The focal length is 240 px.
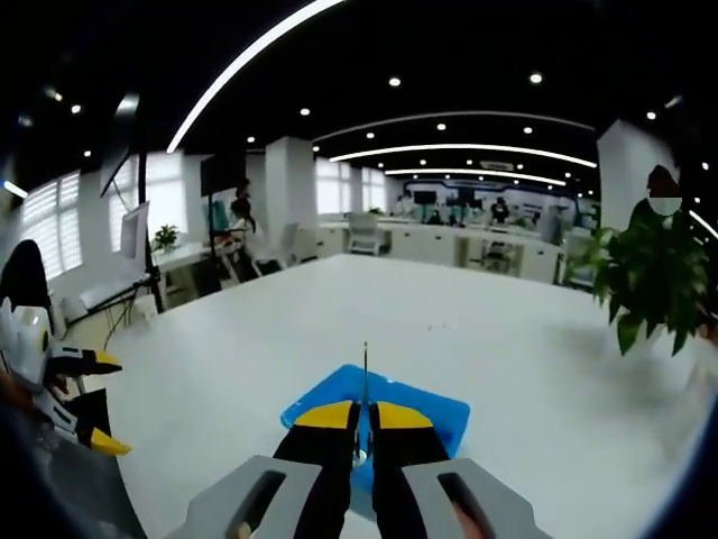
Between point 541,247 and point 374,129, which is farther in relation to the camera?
point 374,129

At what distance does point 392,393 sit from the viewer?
26.1 centimetres

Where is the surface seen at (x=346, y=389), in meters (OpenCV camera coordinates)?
(-0.020, 0.129, 0.288)

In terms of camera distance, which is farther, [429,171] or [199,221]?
[429,171]

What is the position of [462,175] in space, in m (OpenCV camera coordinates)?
(2.397, -2.677, 4.805)

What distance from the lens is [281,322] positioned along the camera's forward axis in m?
0.518

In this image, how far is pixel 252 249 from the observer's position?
229.9 centimetres

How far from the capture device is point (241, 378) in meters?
0.328

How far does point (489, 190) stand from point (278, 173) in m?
4.602

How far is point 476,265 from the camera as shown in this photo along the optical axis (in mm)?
3855

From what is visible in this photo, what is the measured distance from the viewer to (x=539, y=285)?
28.61 inches

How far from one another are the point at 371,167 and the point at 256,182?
2.837m

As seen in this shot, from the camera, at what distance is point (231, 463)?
182mm

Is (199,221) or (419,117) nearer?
(419,117)

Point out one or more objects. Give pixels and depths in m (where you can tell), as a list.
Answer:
- tweezers (365, 392)
- container (445, 418): 0.225 m

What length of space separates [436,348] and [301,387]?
24.8 cm

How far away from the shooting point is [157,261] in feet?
5.503

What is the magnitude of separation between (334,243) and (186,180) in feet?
10.580
